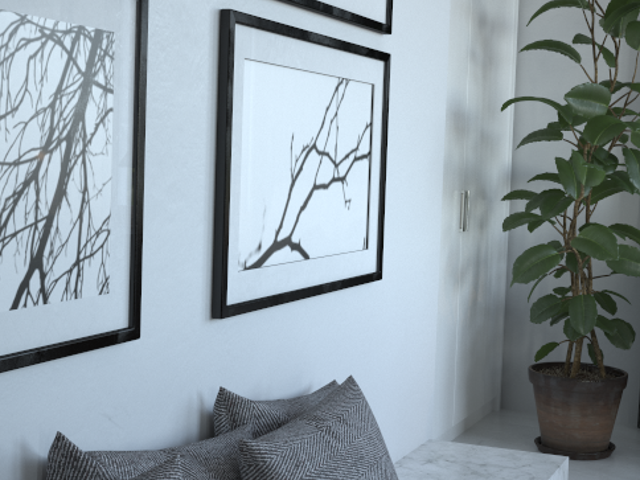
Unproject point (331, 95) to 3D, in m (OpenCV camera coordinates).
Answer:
(0.02, -0.29, 2.39)

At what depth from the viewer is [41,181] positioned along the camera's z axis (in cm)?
153

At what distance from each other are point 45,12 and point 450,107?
7.13ft

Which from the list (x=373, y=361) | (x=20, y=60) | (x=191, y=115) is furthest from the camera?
(x=373, y=361)

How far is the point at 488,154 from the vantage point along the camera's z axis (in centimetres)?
399

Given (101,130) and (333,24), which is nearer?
(101,130)

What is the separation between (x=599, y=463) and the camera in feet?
11.8

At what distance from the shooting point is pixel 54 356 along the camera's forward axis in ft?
5.16

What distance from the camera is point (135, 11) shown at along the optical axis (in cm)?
171

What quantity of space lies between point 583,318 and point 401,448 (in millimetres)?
826

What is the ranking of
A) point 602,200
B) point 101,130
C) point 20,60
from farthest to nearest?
point 602,200
point 101,130
point 20,60

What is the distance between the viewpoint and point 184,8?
6.11ft

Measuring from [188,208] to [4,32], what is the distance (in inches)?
21.2

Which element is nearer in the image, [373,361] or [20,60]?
[20,60]

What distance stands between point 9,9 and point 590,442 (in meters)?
2.66

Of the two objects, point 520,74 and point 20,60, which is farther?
point 520,74

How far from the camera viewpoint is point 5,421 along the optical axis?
152cm

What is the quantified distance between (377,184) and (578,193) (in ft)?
3.22

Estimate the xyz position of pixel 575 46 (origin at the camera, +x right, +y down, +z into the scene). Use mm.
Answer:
(919, -694, 4168)

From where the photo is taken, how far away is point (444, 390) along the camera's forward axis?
12.1ft

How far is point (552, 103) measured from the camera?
345 cm

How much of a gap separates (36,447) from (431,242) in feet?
5.59

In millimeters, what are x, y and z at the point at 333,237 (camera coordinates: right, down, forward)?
(30, -6, 2445)
